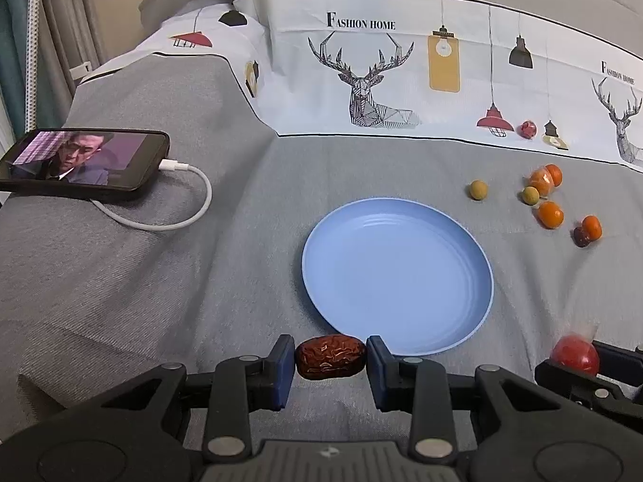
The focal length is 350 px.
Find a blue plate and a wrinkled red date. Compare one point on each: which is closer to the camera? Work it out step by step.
Blue plate: at (393, 269), depth: about 37.3 cm
Wrinkled red date: at (337, 355), depth: about 13.5 cm
Compare the depths: 13.5 < 37.3
Closer to the camera: wrinkled red date
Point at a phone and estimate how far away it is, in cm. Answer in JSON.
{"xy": [71, 162], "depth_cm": 21.4}
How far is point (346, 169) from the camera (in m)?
0.489
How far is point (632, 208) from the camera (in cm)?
47.0
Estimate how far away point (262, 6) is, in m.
0.511
